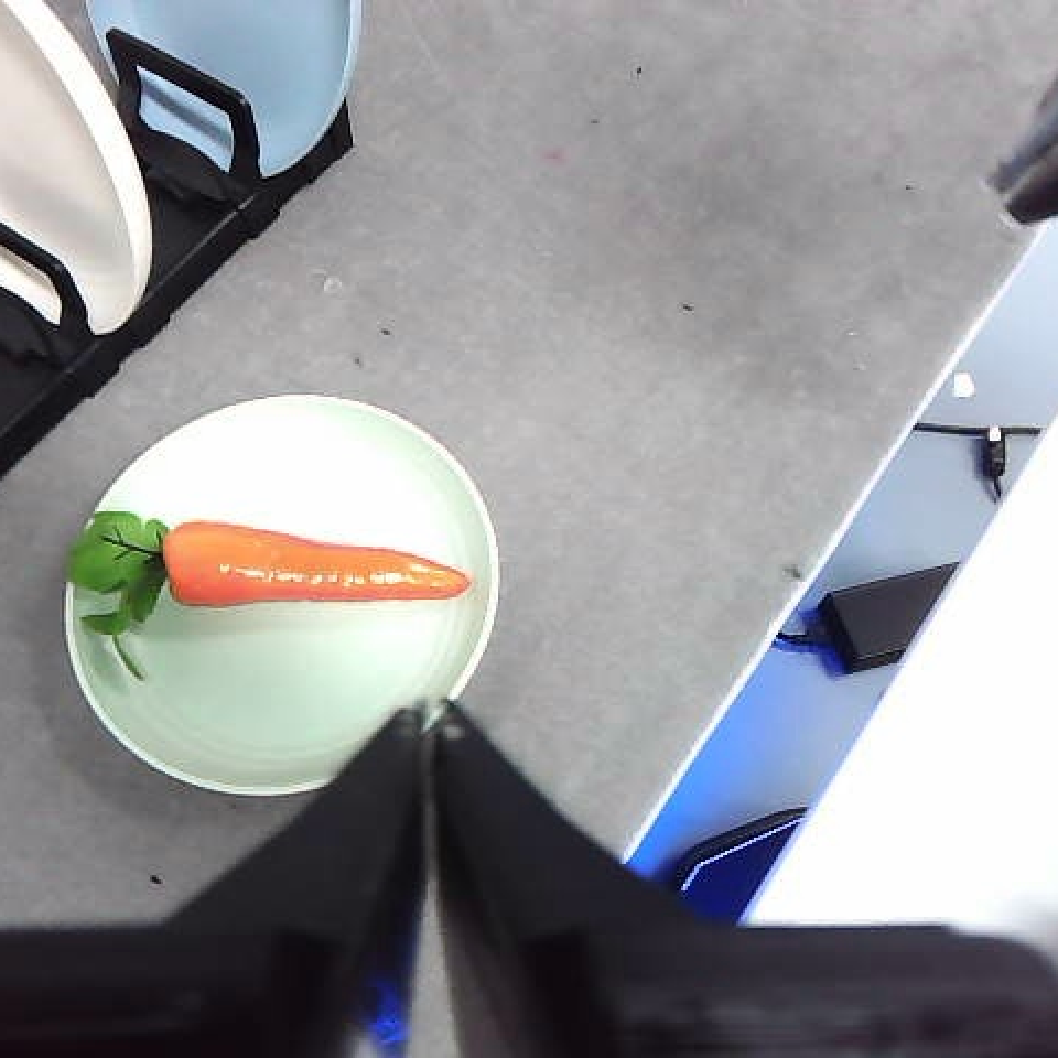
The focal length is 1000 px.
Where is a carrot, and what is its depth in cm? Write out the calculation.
Position in the image: (219, 563)
Opposite edges: (164, 563), (437, 563)
Apparent span = 437 − 164 = 273 px
Physical span ≈ 12.8 cm
Distance from the camera = focal length × physical span ÷ apparent span = 1000 × 12.8 ÷ 273 = 46.9 cm
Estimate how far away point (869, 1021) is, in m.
0.052
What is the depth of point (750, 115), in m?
0.609
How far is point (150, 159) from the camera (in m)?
0.585
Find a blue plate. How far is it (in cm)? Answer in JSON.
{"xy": [287, 54], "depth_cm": 54.3}
